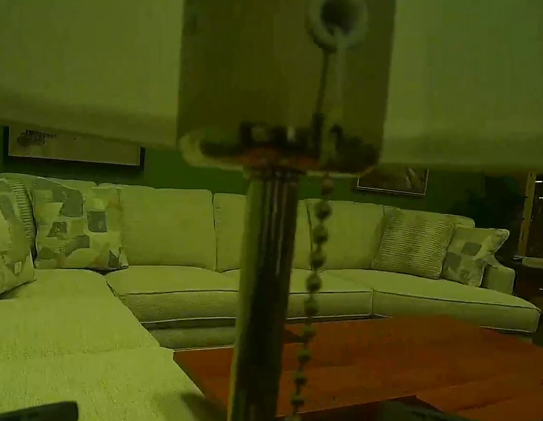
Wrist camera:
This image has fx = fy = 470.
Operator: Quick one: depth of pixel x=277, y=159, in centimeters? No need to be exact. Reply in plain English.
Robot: Pixel x=277, y=159 has a depth from the camera of 9 cm.
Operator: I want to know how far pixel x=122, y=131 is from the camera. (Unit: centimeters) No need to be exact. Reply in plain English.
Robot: The z-distance from the camera to pixel x=122, y=131 is 18 cm.
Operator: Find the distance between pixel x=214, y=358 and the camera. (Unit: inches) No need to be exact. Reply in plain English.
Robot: From the viewpoint of this photo, pixel x=214, y=358 is 34 in away.
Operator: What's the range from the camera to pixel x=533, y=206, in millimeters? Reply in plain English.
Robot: From the viewpoint of this photo, pixel x=533, y=206 is 4159 mm away.
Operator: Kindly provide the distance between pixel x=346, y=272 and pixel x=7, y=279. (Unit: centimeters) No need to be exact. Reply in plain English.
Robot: The straight-line distance between pixel x=346, y=272 and pixel x=7, y=279 is 201 cm.
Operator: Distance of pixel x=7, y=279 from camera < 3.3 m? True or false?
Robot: True
